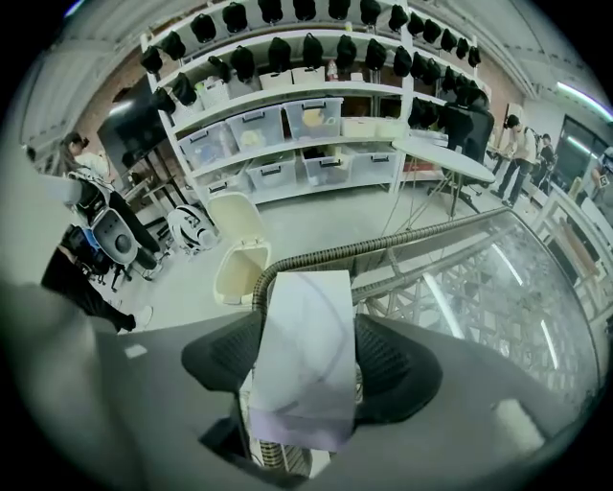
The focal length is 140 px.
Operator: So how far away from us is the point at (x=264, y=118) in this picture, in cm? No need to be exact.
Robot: 83 centimetres
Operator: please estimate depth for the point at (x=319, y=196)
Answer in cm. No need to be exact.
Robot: 154 centimetres
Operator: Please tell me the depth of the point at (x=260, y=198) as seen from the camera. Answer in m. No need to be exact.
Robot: 1.33 metres
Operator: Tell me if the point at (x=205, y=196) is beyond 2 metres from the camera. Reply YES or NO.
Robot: NO
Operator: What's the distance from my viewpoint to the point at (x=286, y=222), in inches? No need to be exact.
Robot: 52 inches
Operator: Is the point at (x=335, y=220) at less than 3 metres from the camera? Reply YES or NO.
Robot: YES
